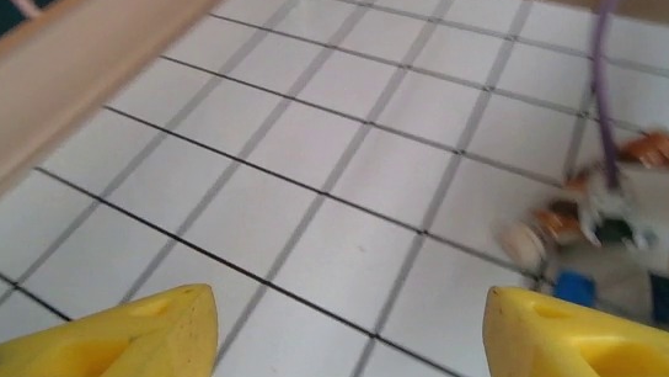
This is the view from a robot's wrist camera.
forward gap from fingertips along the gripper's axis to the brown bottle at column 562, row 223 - 9.6 inches
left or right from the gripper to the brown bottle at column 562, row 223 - Right
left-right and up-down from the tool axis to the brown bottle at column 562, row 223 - 6.8 inches to the right; 6.4 inches down
